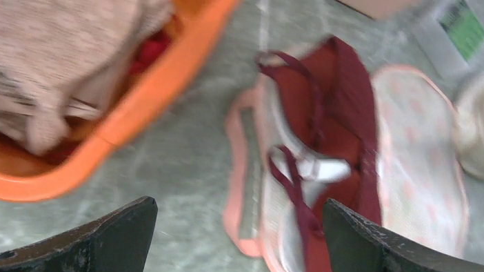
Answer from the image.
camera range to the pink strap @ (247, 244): 34.8 cm
